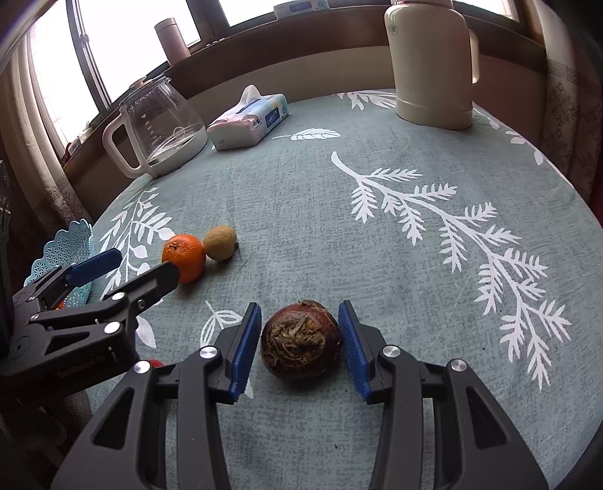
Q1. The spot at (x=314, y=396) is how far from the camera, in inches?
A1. 3.9

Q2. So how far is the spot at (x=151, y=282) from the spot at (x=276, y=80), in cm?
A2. 54.8

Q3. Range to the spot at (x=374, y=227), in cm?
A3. 15.8

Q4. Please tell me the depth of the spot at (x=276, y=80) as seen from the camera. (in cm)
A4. 45.2

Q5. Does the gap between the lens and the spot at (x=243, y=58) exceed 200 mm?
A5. Yes.

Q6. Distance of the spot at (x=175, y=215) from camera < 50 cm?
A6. Yes.

